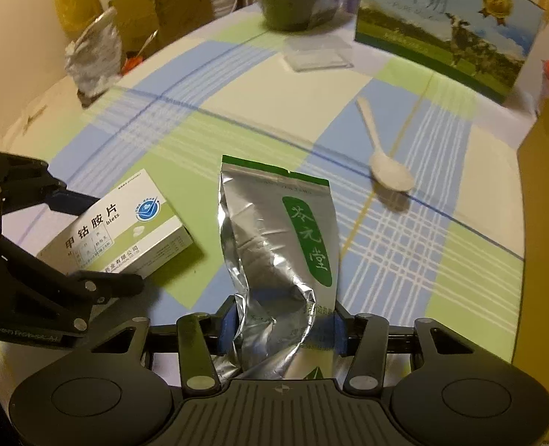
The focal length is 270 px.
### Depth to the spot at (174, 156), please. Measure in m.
0.244

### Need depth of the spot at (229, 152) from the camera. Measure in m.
0.243

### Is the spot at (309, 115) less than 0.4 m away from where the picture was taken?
Yes

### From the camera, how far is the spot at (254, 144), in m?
0.246

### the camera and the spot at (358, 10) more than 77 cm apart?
No

